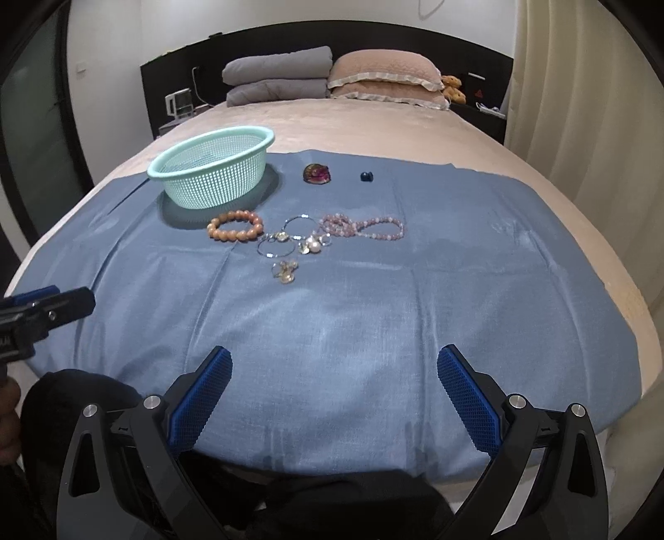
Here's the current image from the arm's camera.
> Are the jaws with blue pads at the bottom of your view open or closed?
Open
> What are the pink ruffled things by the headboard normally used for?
Resting your head while sleeping
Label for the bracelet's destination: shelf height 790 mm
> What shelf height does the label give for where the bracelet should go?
790 mm
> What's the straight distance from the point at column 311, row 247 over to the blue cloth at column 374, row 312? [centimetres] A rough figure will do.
10 cm.
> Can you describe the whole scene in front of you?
I see a bed with a blue sheet of material spread over its near end, holding a mint-green basket, a beaded bracelet and several other pieces of jewelry. Pillows and folded grey bedding sit by the dark headboard, and a pale curtain hangs on the right.
